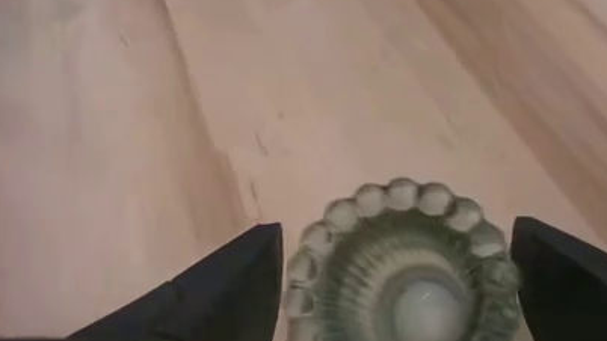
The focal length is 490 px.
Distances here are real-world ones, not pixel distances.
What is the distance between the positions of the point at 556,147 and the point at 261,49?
0.14 meters

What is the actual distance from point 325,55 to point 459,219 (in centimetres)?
14.4

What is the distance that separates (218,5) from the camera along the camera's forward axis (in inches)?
10.74

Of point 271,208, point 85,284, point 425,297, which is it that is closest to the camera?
point 425,297

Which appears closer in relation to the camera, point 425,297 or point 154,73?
point 425,297

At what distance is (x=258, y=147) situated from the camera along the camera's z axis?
0.22m

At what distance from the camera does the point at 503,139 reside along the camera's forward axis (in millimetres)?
173

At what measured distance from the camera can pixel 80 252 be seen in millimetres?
235

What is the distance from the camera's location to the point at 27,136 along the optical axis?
29.0 cm

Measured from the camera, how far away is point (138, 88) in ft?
0.88

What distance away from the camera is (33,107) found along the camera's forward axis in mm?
300

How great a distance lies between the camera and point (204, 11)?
0.28 metres

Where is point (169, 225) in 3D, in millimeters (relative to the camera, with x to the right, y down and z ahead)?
(-57, 24, 220)

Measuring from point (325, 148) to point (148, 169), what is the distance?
90 millimetres

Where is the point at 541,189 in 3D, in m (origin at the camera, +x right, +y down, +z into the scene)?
(0.081, 0.007, 0.160)

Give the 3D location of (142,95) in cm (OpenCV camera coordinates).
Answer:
(-8.3, -3.9, 26.5)

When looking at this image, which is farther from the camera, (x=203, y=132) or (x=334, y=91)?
(x=203, y=132)

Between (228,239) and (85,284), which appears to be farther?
(85,284)

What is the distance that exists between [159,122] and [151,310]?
195 millimetres

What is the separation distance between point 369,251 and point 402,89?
4.43 inches

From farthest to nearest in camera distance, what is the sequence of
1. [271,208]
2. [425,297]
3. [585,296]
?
1. [271,208]
2. [425,297]
3. [585,296]

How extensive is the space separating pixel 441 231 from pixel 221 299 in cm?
5.1

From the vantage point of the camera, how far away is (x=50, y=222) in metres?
0.25
